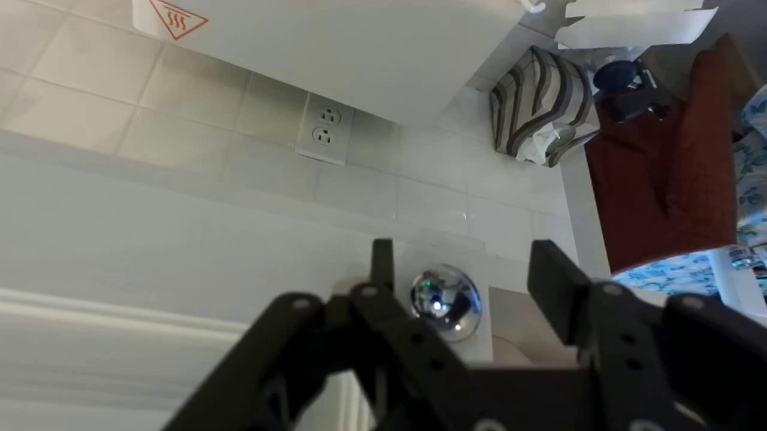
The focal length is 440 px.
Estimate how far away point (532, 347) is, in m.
0.320
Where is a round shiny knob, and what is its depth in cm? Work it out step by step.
Position in the image: (446, 303)
Opposite edges: (418, 276), (478, 325)
Span in the image = √((478 − 418)² + (325 − 276)²) = 77 px
Actual span ≈ 3.1 cm
Depth = focal length × actual span ÷ span in the image = 440 × 3.1 ÷ 77 = 17.7 cm
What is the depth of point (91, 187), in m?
0.165
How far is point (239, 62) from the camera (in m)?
0.499
